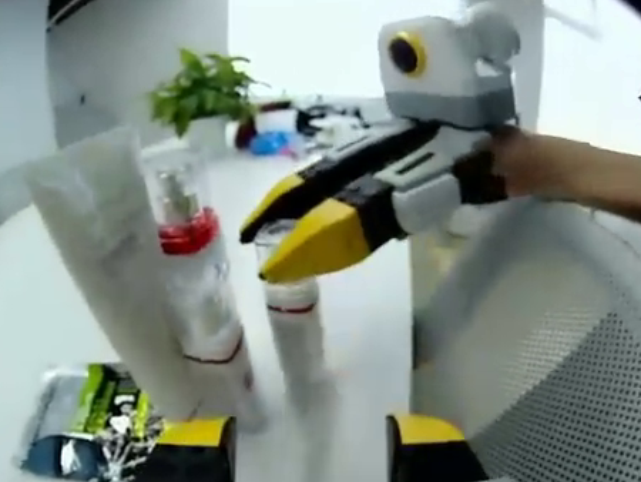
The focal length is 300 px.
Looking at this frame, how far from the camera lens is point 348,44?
6.155ft

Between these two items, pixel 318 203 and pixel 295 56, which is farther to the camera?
pixel 295 56

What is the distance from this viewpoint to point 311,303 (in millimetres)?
160

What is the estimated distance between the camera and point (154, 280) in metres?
0.118

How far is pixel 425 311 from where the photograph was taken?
27.3 centimetres

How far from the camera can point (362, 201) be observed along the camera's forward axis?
128 millimetres

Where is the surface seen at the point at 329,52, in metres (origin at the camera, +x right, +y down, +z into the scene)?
(0.089, -1.398, 1.915)

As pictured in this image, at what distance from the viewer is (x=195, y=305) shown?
11.6cm

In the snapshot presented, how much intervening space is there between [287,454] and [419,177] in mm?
177

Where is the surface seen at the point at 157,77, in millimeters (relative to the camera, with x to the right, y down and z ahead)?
(-1318, -1445, 2023)

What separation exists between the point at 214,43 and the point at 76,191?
2.509 meters

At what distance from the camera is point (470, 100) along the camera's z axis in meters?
0.126

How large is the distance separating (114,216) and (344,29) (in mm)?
2335

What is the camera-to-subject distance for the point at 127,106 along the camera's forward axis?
6.978ft

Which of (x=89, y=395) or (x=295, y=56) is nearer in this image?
(x=89, y=395)

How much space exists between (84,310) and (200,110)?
680mm

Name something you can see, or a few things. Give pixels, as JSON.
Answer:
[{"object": "clear bottle", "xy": [295, 320]}]

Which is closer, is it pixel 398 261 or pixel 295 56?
pixel 398 261
